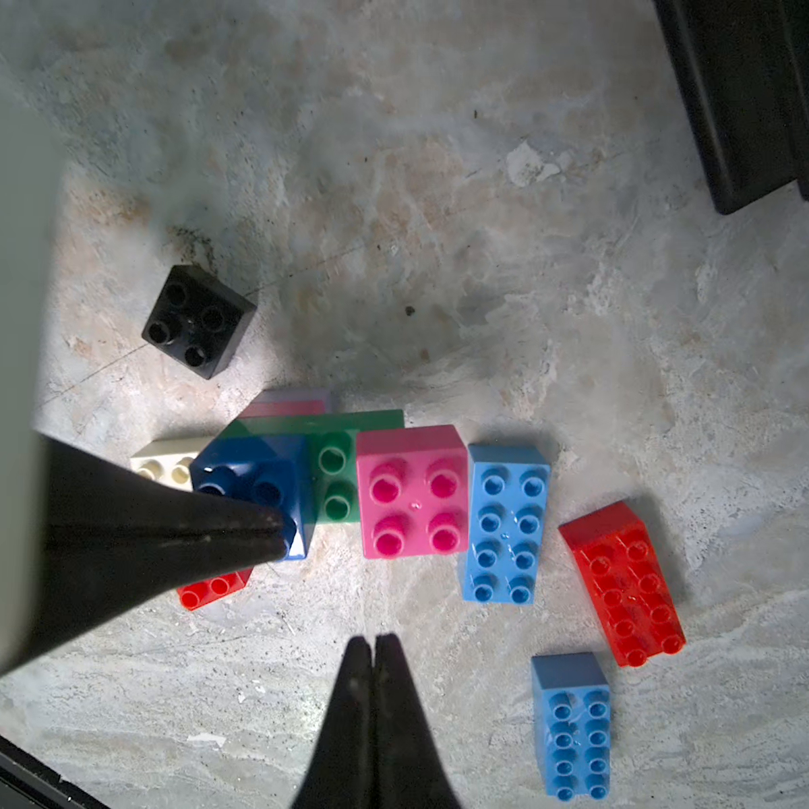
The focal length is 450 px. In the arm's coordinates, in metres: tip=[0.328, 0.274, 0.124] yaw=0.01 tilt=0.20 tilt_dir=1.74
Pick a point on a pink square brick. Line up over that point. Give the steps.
Pink square brick: pixel (412, 464)
Going straight down, the gripper lands at: (370, 555)
Error right in the image ≈ 0.011 m
Error up in the image ≈ 0.024 m
Image right, in the arm's axes = (cos(yaw), sin(yaw)) = (cos(0.01), sin(0.01)) = (1.000, 0.010)
Image up, in the arm's axes = (-sin(yaw), cos(yaw)) = (-0.010, 1.000)
Move = error right × image right + error up × image up = 0.011 × (1.000, 0.010) + 0.024 × (-0.010, 1.000) = (0.011, 0.024) m
Goal = tip + move = (0.328, 0.274) + (0.011, 0.024) = (0.339, 0.298) m
Distance to move = √(0.011² + 0.024²) = 0.026 m
Lined up already (within 0.02 m)? 0.026 ≥ 0.02, so no
